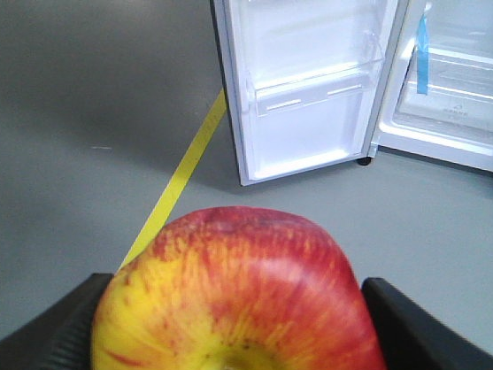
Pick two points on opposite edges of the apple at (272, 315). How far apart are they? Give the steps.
Actual size ≈ 6.2 cm
Opposite edges: (95, 315), (369, 315)
Size in pixels = 369 - 95 = 274 px
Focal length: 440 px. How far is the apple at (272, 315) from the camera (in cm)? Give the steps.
Distance = focal length × actual size / size in pixels = 440 × 6.2 / 274 = 10.0 cm
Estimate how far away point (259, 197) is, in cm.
132.0
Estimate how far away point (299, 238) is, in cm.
10.3
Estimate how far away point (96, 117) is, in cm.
157.1
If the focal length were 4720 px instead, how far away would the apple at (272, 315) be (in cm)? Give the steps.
Distance = focal length × actual size / size in pixels = 4720 × 6.2 / 274 = 106.8 cm
